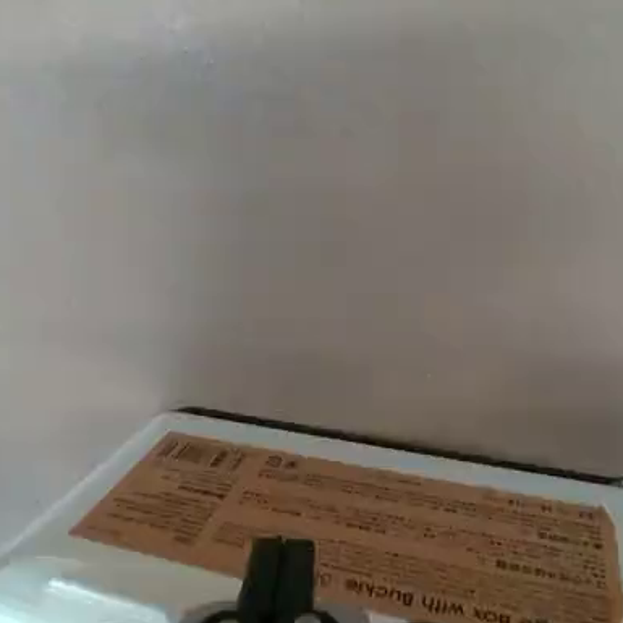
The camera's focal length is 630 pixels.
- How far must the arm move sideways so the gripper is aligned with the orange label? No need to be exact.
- 2 centimeters to the right.
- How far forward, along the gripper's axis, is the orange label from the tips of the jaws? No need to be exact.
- Close to 4 centimeters.
